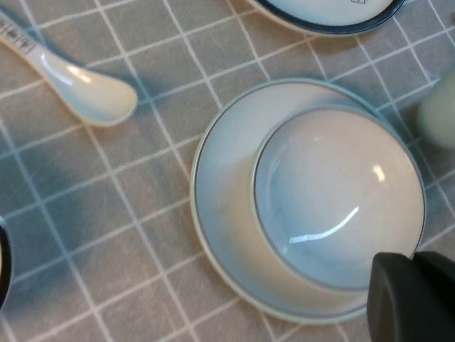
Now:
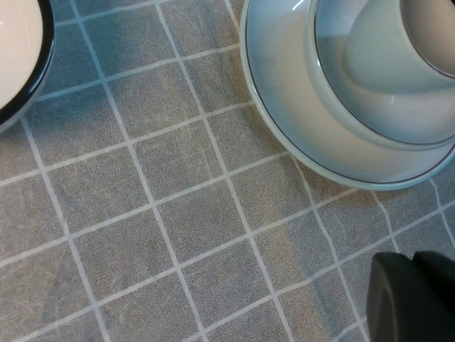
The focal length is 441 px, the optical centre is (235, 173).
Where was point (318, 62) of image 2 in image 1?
[258, 228]
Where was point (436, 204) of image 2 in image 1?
hidden
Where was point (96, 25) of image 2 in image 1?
[56, 205]
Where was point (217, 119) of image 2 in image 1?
[176, 274]
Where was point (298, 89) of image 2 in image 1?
[249, 234]
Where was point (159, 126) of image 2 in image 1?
[122, 290]
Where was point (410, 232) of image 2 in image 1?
out of view
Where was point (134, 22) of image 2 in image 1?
[92, 195]
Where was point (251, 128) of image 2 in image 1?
[209, 276]
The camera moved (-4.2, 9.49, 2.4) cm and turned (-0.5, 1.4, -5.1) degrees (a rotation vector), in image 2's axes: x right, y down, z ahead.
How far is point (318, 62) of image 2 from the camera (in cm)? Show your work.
In image 1: (258, 228)
Lens distortion: small
Without the rotation = (258, 228) rotated by (0.5, -1.4, 5.1) degrees = (242, 225)
Disparity in y = 225 - 62 = 163 px
Pixels from centre = 225 - 173 = 52 px
Depth = (focal length * move down - pixels from centre * move ahead) / disparity = (441 * 9.49 - 52 * 2.4) / 163 = (4185.09 - 124.8) / 163 = 4060.29 / 163 = 24.9 cm
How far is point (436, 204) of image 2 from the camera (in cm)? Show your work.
In image 1: hidden, so can't triangulate
Depth ≈ 32.1 cm
